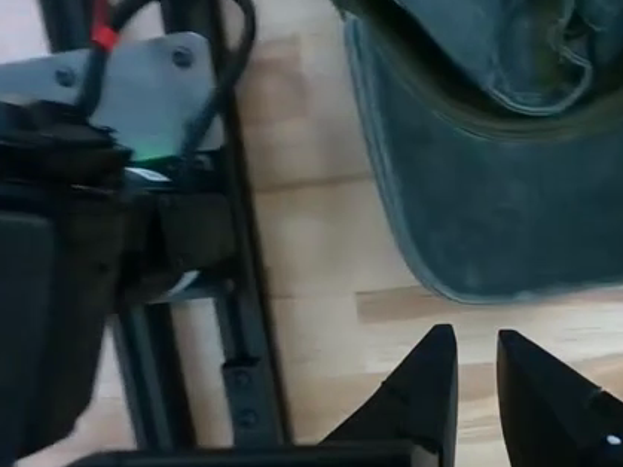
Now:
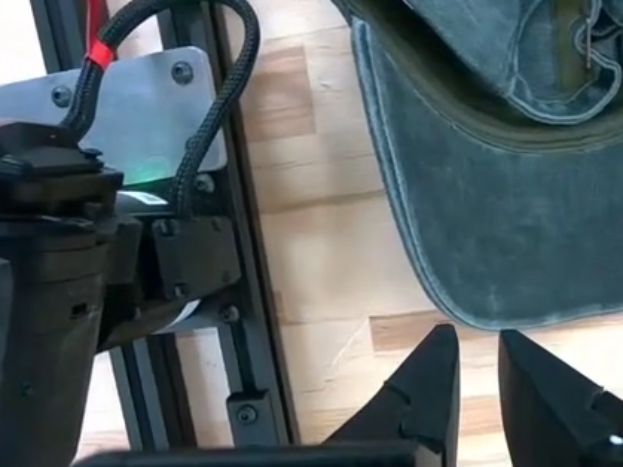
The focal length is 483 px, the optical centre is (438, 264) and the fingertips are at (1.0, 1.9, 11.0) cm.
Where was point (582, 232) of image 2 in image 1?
[554, 216]
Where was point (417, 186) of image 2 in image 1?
[402, 170]
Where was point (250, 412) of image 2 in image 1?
[244, 378]
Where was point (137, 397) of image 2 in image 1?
[135, 364]
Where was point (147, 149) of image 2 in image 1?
[149, 129]
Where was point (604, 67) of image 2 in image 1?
[575, 64]
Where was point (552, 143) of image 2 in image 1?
[528, 132]
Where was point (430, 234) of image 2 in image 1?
[414, 215]
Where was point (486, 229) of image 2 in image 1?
[467, 211]
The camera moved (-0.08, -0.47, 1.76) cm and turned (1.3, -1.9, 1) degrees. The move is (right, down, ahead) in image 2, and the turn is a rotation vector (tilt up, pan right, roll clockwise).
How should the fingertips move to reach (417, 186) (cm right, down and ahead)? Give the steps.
In image 1: (402, 170)
Lens distortion: small
Corrected for the turn = (402, 170) rotated by (-1.3, 1.9, -1) degrees = (417, 182)
Parallax in y = 182 − 186 = -4 px, too small to triangulate
Depth ≈ 17.7 cm
Right of the camera = (x − centre x) × depth ÷ focal length = (417 − 438) × 17.7 ÷ 483 = -0.8 cm
Down from the camera = (y − centre y) × depth ÷ focal length = (186 − 264) × 17.7 ÷ 483 = -2.9 cm
Offset = (right, down, depth) − fingertips = (-0.8, -2.9, 17.7) − (1.0, 1.9, 11.0) = (-1.8, -4.8, 6.7) cm
Is that point where the fingertips would close? no
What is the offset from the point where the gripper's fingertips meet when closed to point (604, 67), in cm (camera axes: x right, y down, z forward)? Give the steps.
In image 1: (575, 64)
Lens distortion: small
Corrected for the turn = (575, 64) rotated by (-1.3, 1.9, -1) degrees = (588, 72)
Parallax in x = 588 − 604 = -16 px
Pixels from centre = 588 − 438 = 150 px
Depth = (focal length × move right − pixels from centre × move ahead) ÷ parallax = (483 × (-0.08) − 150 × 1.76) ÷ (-16) = (-38.64 − 264) ÷ (-16) = -302.64 ÷ (-16) = 18.9 cm
Right of the camera = (x − centre x) × depth ÷ focal length = (604 − 438) × 18.9 ÷ 483 = 6.5 cm
Down from the camera = (y − centre y) × depth ÷ focal length = (67 − 264) × 18.9 ÷ 483 = -7.7 cm
Offset = (right, down, depth) − fingertips = (6.5, -7.7, 18.9) − (1.0, 1.9, 11.0) = (5.5, -9.6, 7.9) cm
Is that point where the fingertips would close? no
